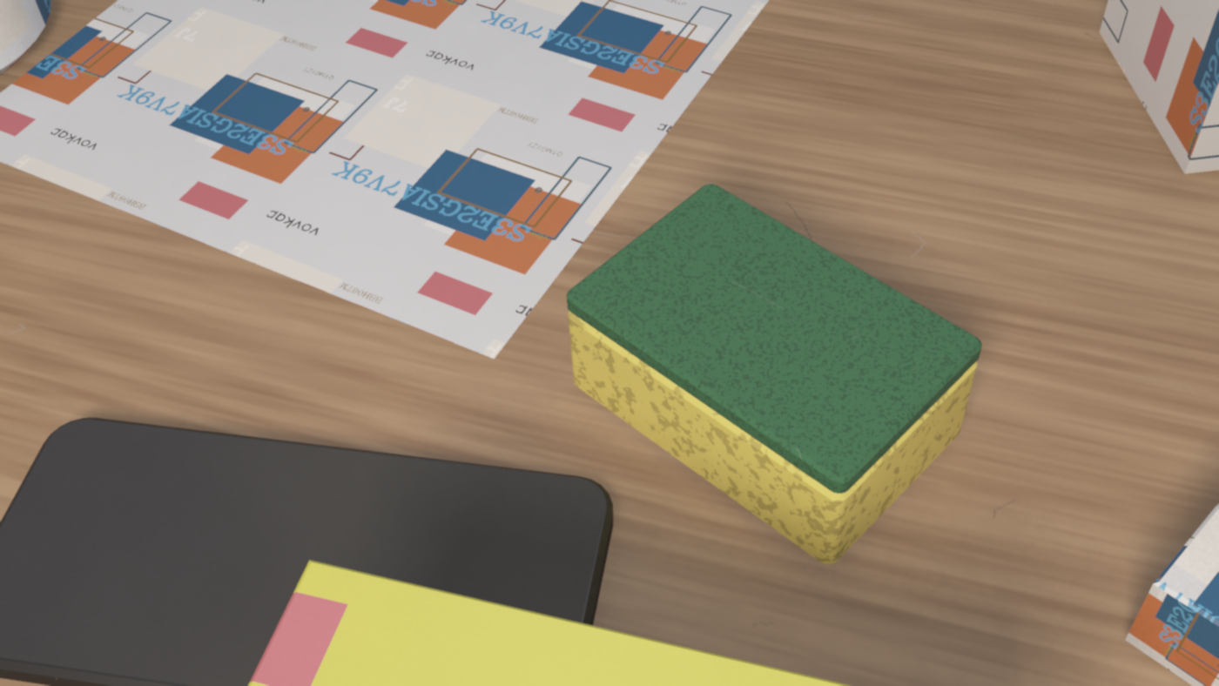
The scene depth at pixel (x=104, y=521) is 336 mm.
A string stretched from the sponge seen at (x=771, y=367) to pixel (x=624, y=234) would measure 97 mm.
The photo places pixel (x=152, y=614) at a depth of 319 mm.
